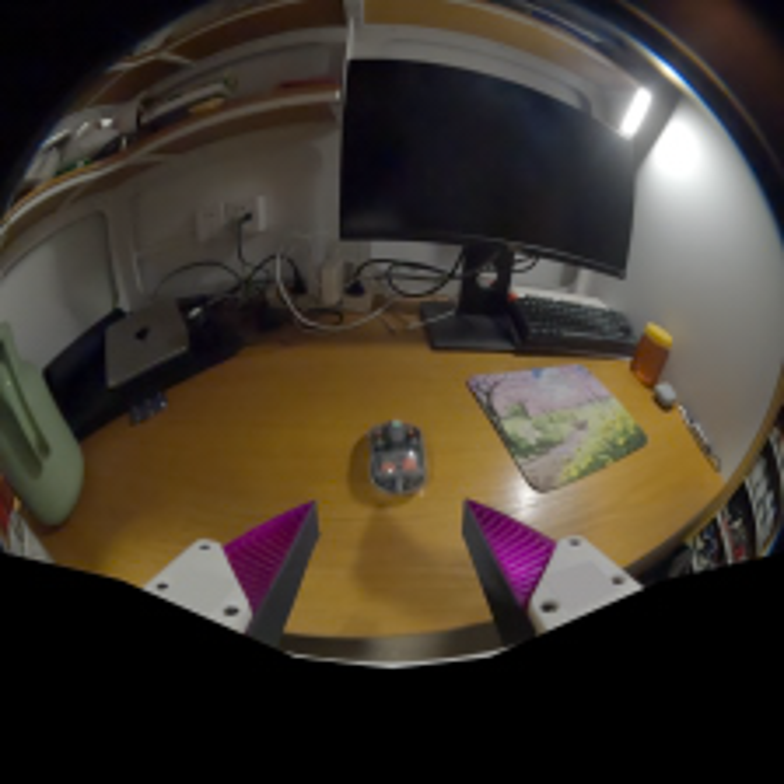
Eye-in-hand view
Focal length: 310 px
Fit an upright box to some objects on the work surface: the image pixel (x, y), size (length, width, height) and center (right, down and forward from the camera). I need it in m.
- transparent computer mouse: [397, 453]; [0.075, 0.055, 0.032]; [0.004, 0.072, 0.312] m

